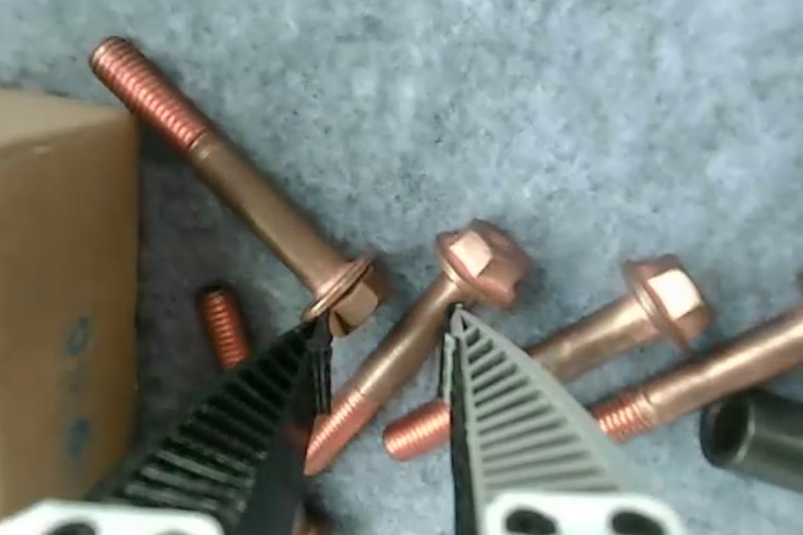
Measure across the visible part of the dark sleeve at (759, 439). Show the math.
Physical size: about 1.7 cm
Edges: (748, 476), (774, 394)
Apparent size = sqrt((774 - 748)^2 + (476 - 394)^2) = 86 px
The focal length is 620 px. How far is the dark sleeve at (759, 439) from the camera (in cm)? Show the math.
Distance from the camera = focal length * physical size / apparent size = 620 * 1.7 / 86 = 12.3 cm
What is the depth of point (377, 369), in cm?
13.6
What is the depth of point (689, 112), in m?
0.115
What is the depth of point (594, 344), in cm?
12.0
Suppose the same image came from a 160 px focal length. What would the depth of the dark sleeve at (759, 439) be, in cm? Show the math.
Distance from the camera = focal length * physical size / apparent size = 160 * 1.7 / 86 = 3.2 cm
